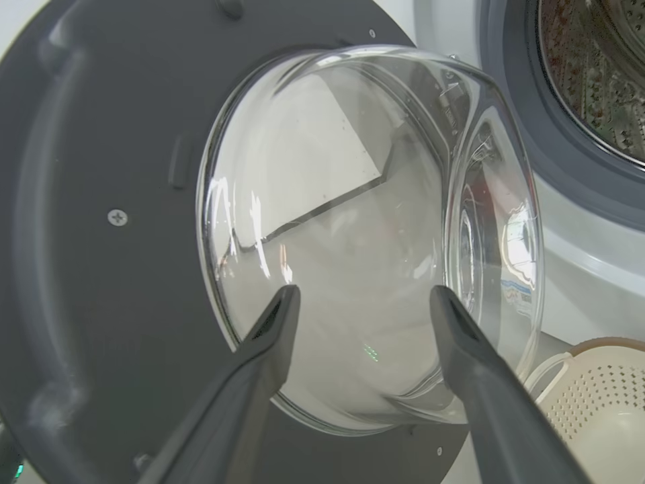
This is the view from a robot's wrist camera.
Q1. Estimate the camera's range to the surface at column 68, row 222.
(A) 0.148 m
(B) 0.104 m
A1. (A) 0.148 m

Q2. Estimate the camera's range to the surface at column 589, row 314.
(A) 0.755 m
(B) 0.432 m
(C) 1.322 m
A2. (B) 0.432 m

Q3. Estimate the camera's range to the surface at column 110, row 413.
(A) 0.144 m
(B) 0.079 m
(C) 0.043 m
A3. (A) 0.144 m

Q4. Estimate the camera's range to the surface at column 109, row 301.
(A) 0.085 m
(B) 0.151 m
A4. (B) 0.151 m

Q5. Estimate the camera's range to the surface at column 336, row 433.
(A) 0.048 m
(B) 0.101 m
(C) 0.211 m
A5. (C) 0.211 m

